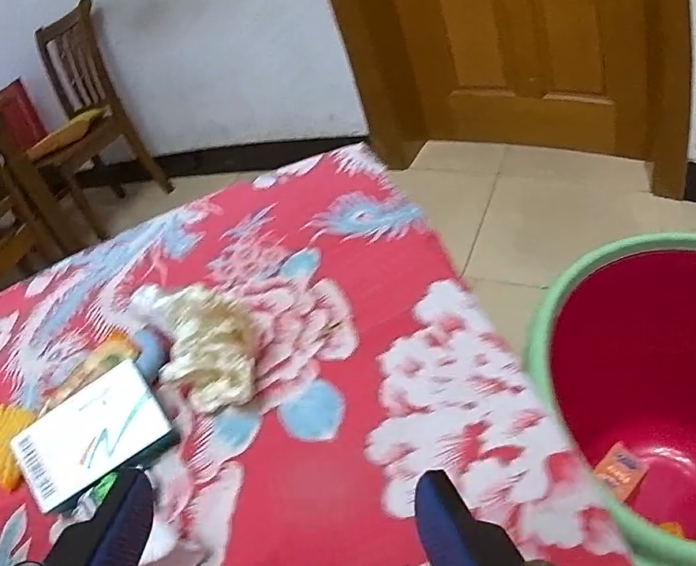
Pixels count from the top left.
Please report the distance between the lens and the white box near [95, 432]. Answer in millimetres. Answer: 224
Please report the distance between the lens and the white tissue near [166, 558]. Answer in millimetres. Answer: 163
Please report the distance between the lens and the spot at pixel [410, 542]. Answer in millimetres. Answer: 178
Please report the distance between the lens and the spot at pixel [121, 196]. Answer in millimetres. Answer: 2068
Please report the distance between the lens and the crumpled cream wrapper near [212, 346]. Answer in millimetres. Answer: 241
